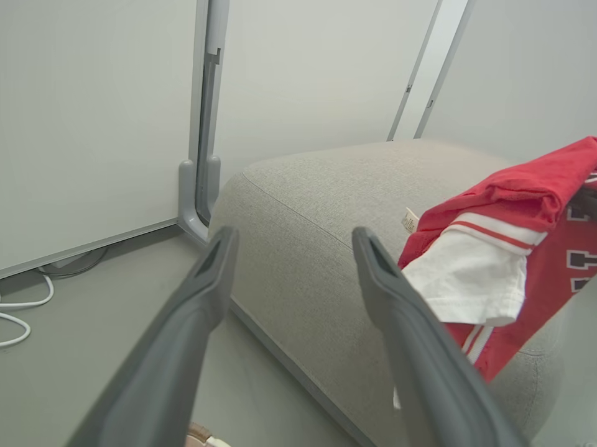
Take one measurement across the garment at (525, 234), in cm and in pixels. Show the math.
Actual size ≈ 9.7 cm
Edges: (475, 184), (580, 289)
Apparent size = sqrt((580 - 475)^2 + (289 - 184)^2) = 148 px
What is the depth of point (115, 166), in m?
0.615
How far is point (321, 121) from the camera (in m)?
1.051
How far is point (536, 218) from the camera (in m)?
0.170
